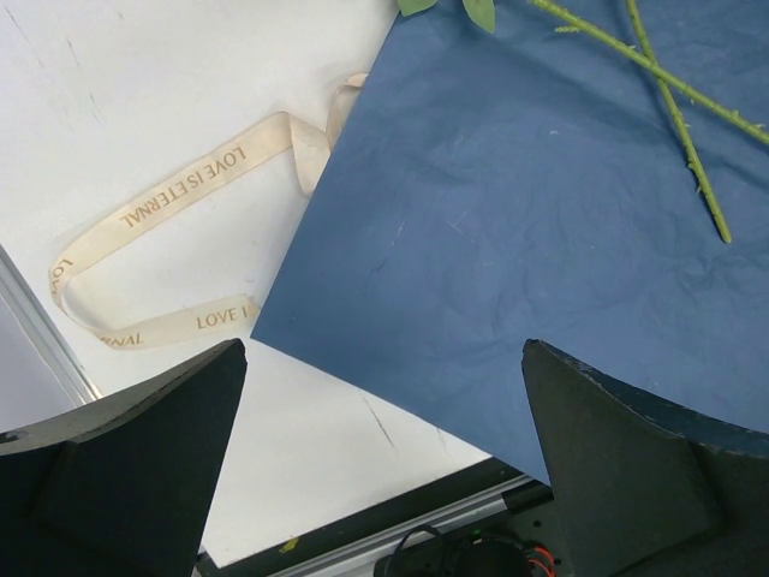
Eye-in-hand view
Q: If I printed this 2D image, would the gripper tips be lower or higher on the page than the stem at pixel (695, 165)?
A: Lower
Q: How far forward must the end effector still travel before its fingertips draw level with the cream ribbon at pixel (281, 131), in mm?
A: 226 mm
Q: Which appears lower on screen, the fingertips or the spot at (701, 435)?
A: The spot at (701, 435)
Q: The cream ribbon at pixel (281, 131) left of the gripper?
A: Yes
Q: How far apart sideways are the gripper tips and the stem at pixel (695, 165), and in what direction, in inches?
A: 8.2 in right
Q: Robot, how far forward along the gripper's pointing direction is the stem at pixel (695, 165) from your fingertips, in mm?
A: 189 mm
